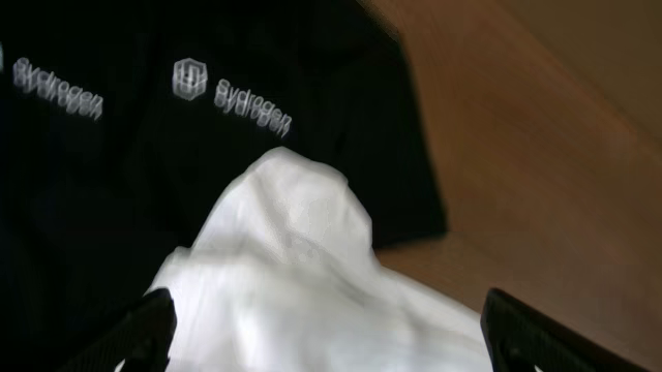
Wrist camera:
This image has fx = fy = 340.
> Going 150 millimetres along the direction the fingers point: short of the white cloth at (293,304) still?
no
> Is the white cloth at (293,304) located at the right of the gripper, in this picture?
no
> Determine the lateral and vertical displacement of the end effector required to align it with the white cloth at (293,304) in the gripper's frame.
26 millimetres left, 104 millimetres down
